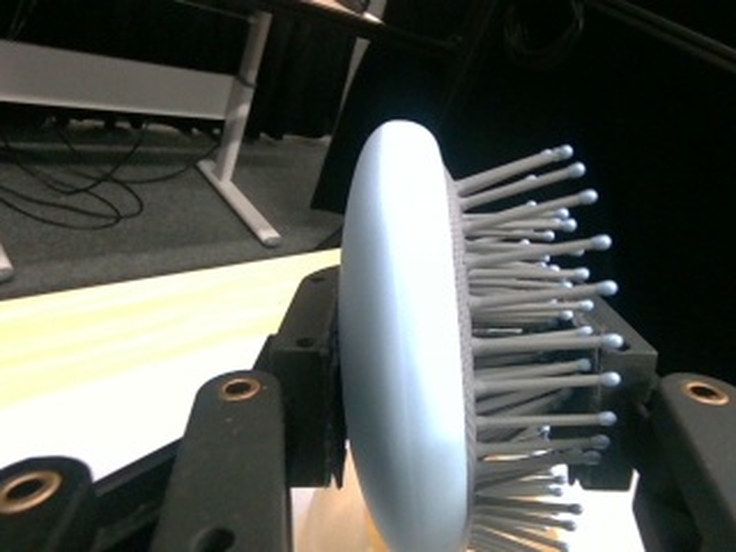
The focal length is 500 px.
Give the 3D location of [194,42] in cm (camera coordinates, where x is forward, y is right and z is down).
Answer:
(154.8, -52.8, -71.3)

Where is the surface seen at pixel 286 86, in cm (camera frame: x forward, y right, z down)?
(211.8, -34.0, -79.8)

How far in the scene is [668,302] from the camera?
1098mm

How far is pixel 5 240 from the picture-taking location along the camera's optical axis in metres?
1.257

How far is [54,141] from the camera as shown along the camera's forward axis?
64.52 inches

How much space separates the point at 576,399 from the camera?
7.7 centimetres

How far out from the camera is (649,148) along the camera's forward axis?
1.100m

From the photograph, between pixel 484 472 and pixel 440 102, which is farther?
pixel 440 102

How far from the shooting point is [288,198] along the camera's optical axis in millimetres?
1903

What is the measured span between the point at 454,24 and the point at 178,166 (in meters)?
1.056

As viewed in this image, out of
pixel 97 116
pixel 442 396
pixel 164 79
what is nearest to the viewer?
pixel 442 396

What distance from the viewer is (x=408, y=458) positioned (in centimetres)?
6.6

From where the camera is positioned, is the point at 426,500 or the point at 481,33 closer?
the point at 426,500

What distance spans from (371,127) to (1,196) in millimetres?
1016

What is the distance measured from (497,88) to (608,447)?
143.0cm

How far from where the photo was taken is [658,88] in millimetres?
1074

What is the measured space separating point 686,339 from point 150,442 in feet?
3.827
